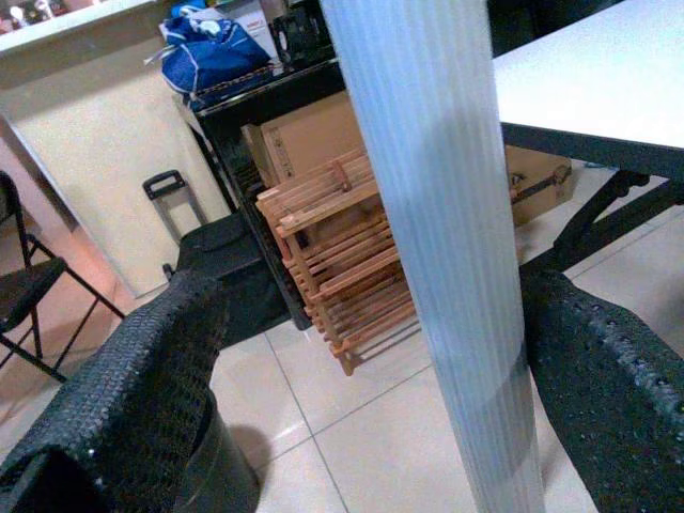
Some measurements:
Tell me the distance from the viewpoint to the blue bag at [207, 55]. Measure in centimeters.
I'd estimate 116.4 centimeters.
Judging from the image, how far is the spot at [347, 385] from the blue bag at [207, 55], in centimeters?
Estimated: 95.1 centimeters.
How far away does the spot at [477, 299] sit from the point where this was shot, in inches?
The spot at [477, 299] sits about 3.1 inches away.
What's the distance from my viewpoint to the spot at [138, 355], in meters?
About 0.065 meters from the camera.
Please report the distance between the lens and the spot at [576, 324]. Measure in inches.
Roughly 2.9 inches from the viewpoint.
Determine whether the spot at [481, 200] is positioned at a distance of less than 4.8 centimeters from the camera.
no
